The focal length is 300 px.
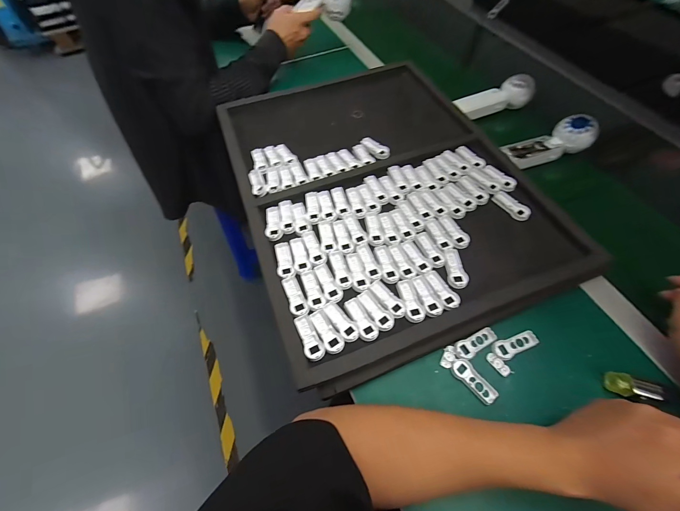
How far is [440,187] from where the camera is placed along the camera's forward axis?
1.536 ft

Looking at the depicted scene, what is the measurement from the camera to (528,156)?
0.516 m

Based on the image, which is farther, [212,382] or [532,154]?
[212,382]

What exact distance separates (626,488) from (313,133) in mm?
590

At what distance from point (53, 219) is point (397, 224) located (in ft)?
8.649

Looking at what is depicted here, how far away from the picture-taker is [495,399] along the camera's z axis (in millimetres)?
341

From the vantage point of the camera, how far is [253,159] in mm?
517

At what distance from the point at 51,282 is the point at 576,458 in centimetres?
234.3

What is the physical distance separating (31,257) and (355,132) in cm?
221.0

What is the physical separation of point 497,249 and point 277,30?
0.627 m

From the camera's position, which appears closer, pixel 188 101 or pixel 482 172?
pixel 482 172

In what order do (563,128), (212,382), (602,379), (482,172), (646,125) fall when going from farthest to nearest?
1. (212,382)
2. (646,125)
3. (563,128)
4. (482,172)
5. (602,379)

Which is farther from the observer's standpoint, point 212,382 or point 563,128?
point 212,382

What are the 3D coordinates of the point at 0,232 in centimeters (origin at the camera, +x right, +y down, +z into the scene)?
(-207.2, -14.1, 181.6)

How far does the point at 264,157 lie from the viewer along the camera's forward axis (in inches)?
20.45

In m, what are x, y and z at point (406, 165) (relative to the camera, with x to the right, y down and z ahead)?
(0.108, -0.147, 0.489)

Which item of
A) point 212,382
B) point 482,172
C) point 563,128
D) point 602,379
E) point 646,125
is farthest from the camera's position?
point 212,382

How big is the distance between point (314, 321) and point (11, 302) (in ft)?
6.779

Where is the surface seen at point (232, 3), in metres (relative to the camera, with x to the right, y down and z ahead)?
(-0.275, -0.646, 0.764)

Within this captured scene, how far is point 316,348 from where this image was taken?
0.353 m

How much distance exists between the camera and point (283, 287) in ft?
1.292

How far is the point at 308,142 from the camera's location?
1.754ft

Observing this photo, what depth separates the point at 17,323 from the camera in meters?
1.550
